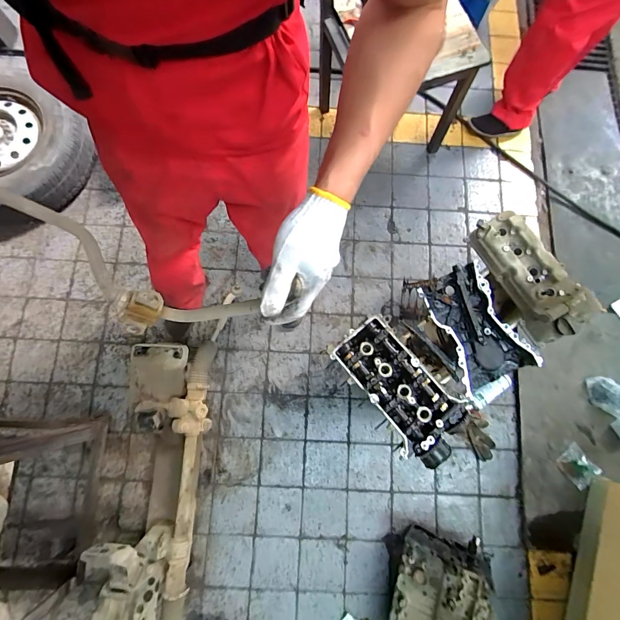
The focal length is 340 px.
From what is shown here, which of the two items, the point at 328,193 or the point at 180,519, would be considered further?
the point at 180,519

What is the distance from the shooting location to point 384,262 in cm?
137.2

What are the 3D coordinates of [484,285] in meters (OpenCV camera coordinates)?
(0.527, -0.073, 1.023)

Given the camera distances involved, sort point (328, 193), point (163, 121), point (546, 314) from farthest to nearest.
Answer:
point (546, 314) > point (163, 121) > point (328, 193)

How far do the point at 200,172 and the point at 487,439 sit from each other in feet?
4.090

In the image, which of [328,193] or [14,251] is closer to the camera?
[328,193]

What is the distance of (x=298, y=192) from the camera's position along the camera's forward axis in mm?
629

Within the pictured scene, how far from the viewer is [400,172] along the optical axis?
57.13 inches

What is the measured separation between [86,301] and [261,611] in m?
1.237

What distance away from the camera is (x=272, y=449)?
1203 mm

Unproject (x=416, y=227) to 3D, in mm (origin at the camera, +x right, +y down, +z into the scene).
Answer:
(447, -345, 1413)

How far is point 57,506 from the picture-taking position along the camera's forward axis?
3.903 ft

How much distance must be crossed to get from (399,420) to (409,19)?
2.678 ft

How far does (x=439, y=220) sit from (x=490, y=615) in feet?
4.187

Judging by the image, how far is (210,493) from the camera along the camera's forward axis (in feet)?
3.832

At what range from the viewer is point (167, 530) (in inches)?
40.93

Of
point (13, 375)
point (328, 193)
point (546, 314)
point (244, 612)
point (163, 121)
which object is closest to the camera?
point (328, 193)

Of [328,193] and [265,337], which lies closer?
[328,193]

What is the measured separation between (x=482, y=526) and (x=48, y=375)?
1.614 meters

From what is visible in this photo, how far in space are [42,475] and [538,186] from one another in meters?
2.258

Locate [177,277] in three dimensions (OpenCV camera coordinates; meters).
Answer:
(-0.401, -0.098, 1.037)

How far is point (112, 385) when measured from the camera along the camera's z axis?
1.233m

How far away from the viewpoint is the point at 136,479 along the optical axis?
115.7 cm
